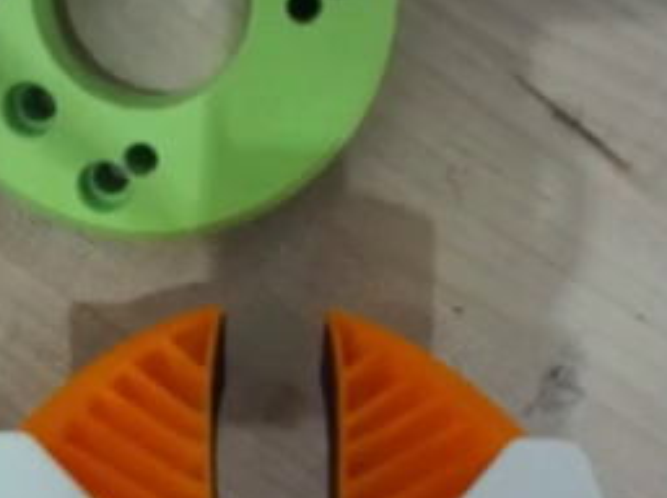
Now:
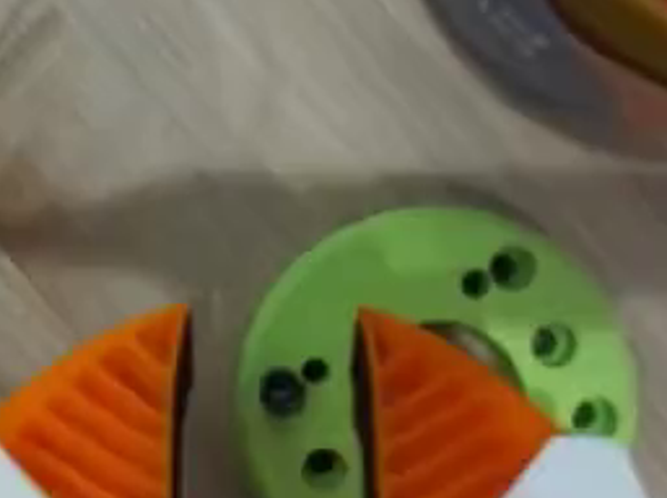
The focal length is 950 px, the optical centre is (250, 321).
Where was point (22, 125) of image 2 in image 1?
out of view
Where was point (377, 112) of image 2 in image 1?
out of view
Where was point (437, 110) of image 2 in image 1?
out of view
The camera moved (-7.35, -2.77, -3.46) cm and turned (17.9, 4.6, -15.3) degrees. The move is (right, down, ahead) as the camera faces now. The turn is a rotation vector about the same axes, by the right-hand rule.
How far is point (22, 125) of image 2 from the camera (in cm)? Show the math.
Match in image 1: out of view, so can't triangulate
Estimated depth ≈ 22.2 cm
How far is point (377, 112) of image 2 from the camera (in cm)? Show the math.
Match in image 1: out of view, so can't triangulate
Estimated depth ≈ 22.2 cm
